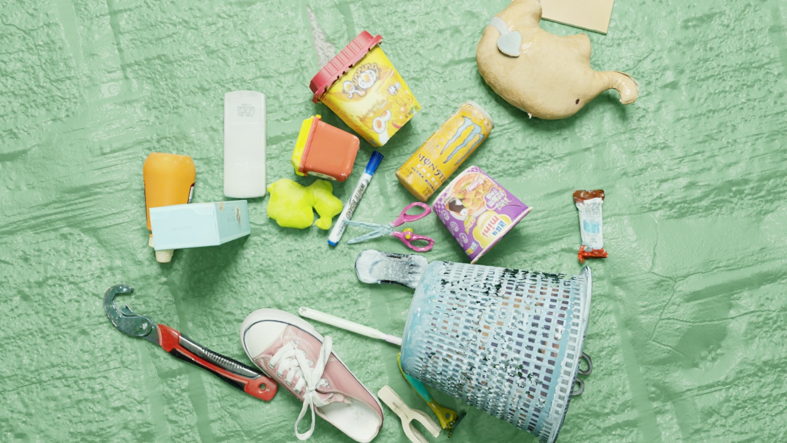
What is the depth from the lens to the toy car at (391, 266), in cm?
78.7
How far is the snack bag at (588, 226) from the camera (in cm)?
80.0
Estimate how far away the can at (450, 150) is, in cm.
78.1
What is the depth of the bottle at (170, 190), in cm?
76.8
